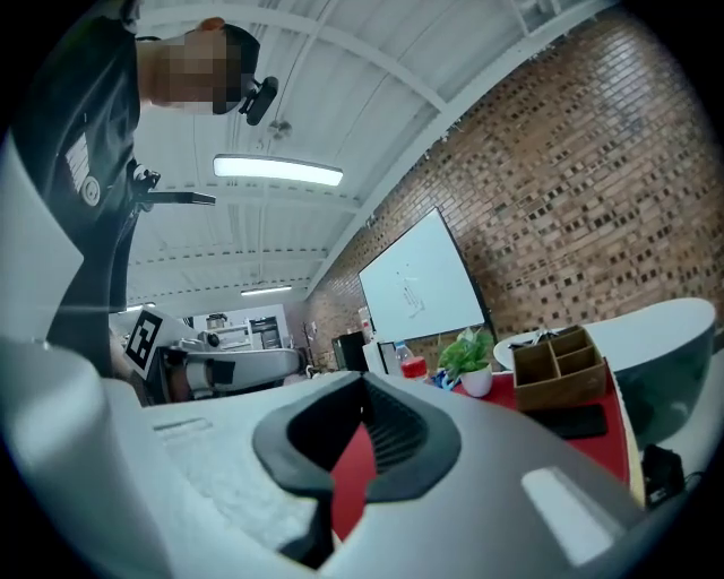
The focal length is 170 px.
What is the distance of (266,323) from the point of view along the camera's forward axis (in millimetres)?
5198

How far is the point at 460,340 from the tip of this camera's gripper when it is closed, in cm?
47.4

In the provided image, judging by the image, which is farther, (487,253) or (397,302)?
(397,302)

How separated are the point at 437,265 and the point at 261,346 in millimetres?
5544

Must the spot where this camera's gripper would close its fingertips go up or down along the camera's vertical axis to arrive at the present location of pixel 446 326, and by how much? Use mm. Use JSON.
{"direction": "down", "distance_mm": 228}

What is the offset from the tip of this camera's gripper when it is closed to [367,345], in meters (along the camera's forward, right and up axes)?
(1.998, 0.049, -0.666)

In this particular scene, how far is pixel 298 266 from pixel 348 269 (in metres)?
1.746

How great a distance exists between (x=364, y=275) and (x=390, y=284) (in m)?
0.437

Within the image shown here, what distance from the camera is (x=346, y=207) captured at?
2.343m

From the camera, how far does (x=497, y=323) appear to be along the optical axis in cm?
111.8

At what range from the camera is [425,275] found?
1.303 meters

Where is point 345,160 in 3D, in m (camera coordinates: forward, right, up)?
(1.750, -0.216, 1.535)

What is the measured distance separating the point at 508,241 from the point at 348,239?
2.234m

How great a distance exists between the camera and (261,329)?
5.063 meters

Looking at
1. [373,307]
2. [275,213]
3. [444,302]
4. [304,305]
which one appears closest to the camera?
[444,302]

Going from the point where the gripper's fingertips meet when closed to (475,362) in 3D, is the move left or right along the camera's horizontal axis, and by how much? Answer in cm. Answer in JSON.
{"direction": "right", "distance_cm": 31.8}

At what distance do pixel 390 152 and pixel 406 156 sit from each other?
1.033 ft

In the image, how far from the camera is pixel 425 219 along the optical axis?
124.2 centimetres

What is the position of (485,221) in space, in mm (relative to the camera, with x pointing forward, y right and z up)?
(1104, 940, 523)

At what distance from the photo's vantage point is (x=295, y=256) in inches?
131.55

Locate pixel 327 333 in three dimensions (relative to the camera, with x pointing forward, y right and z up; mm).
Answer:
(4104, -896, -1095)

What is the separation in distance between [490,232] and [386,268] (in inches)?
37.99

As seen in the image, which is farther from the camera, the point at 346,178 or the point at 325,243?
the point at 325,243

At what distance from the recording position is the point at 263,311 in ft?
17.163

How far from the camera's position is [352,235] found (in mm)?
2677

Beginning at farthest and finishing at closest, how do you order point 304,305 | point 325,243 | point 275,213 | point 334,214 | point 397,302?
point 304,305 > point 325,243 > point 334,214 > point 275,213 > point 397,302

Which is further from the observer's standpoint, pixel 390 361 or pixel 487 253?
pixel 390 361
